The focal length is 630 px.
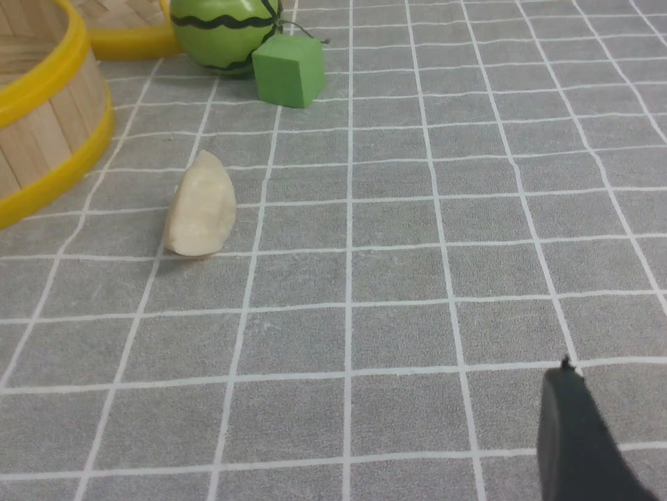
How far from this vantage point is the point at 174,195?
13.14 inches

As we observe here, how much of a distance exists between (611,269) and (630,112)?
15.4 centimetres

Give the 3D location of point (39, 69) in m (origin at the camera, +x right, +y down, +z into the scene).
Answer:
(-0.152, -0.094, 0.346)

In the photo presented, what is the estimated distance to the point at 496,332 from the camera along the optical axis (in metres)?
0.272

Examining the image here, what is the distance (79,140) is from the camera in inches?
14.79

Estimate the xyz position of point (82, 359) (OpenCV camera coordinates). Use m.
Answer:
(-0.108, 0.047, 0.283)

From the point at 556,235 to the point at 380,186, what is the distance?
10.1 cm

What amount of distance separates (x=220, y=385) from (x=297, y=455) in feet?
0.158

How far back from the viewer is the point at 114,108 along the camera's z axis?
43.9 cm

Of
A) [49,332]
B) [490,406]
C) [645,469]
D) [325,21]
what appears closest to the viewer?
[645,469]

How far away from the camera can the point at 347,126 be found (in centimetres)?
40.6

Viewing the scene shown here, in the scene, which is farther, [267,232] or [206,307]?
[267,232]

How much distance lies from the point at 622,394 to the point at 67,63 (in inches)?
12.90

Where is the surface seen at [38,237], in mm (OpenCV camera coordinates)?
(-154, -7, 346)

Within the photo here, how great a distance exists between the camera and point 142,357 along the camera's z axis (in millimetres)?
281

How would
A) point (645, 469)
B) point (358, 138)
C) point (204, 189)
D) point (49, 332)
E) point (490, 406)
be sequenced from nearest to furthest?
point (645, 469)
point (490, 406)
point (49, 332)
point (204, 189)
point (358, 138)

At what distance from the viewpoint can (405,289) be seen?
11.67 inches

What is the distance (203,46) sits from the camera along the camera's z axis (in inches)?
16.98

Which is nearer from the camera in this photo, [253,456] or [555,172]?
[253,456]

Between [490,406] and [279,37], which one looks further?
[279,37]

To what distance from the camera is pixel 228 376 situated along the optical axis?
10.57 inches

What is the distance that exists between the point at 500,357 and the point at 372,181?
14.0 centimetres

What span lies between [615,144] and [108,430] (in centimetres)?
31.4
